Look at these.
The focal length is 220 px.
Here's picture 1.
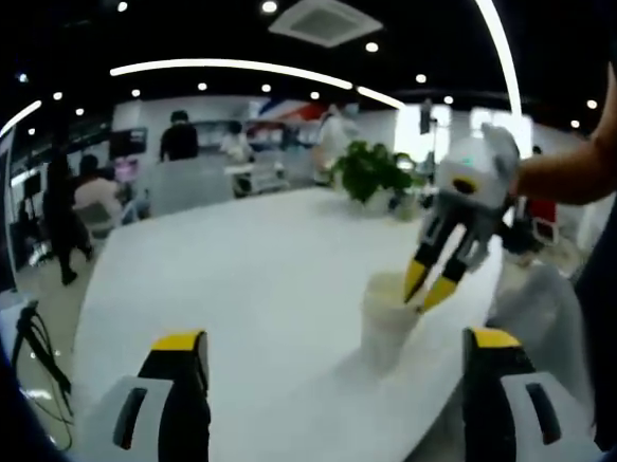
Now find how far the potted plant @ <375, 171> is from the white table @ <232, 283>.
25.4 in.

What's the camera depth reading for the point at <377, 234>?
28.2 in.

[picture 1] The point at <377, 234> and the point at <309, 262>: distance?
11.3 in.

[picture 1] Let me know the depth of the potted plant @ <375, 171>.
32.0 in.

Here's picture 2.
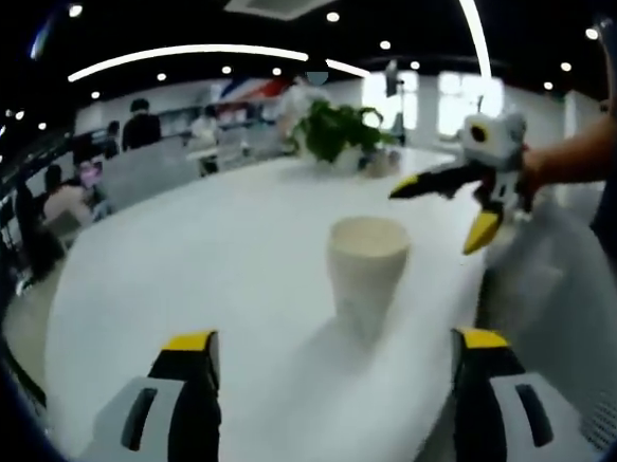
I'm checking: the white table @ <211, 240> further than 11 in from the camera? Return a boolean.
True

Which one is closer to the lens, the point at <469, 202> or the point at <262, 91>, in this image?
The point at <469, 202>.

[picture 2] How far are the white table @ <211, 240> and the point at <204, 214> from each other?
7.2 in.

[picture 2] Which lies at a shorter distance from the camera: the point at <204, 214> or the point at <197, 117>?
The point at <204, 214>.

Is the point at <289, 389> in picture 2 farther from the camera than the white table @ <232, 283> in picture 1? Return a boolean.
False

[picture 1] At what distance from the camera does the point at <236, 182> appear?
113.2 in.

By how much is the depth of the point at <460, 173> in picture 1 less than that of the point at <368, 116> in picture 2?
25.7 in.

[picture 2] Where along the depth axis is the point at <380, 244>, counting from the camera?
7.0 in.

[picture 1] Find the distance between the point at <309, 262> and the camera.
21.5 in.

